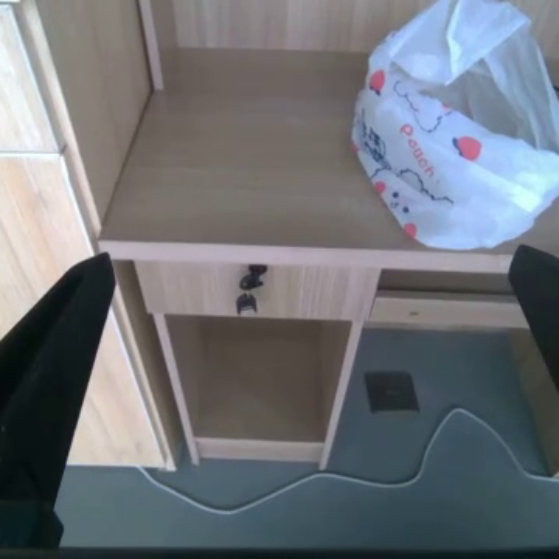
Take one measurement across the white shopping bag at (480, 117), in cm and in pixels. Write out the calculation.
True span: about 22.5 cm
Edges: (362, 163), (552, 90)
Span in the image = sqrt((552 - 362)^2 + (163 - 90)^2) = 204 px
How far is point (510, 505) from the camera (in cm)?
97.1
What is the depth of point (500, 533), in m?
0.94
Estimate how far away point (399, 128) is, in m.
0.52
